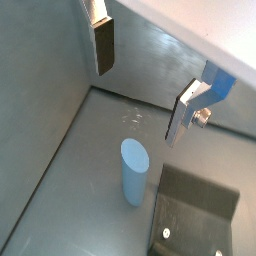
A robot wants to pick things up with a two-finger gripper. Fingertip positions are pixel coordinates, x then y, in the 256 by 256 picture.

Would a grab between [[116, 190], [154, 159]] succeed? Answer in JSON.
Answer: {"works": true}

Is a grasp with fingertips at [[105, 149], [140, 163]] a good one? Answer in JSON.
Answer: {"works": false, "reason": "finger_hits_object"}

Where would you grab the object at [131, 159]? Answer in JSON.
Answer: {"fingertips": [[113, 167], [154, 171]]}

